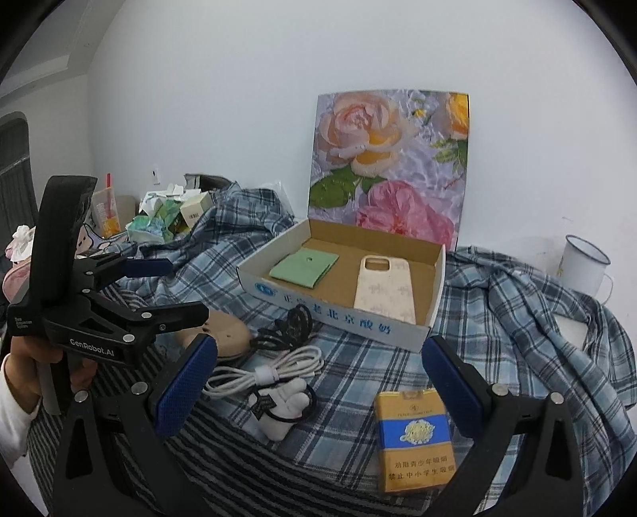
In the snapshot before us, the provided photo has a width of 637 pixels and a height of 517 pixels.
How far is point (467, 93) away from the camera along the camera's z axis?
0.944 feet

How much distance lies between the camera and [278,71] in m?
0.428

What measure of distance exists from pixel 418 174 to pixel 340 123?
0.578 ft

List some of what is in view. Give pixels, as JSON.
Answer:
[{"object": "white sleeve", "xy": [12, 418]}]

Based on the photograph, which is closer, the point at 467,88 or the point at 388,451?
the point at 388,451

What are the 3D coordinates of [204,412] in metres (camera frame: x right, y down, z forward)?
(-0.091, 0.117, 0.153)

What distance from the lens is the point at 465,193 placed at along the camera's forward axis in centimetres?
37.1

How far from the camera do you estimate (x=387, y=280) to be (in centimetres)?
30.6

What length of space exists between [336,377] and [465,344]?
0.466 ft

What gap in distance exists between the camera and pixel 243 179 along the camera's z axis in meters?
0.602

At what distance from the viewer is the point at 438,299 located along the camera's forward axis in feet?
0.741

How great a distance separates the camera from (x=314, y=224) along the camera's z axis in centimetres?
41.9

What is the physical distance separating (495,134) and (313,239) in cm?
38.8

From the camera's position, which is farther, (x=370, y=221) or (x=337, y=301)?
(x=370, y=221)

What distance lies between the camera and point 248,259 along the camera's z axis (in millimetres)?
311

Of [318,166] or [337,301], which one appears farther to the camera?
[318,166]

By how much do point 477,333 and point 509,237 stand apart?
0.862ft

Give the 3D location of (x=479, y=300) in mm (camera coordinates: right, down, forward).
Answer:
(210, 46, 265)
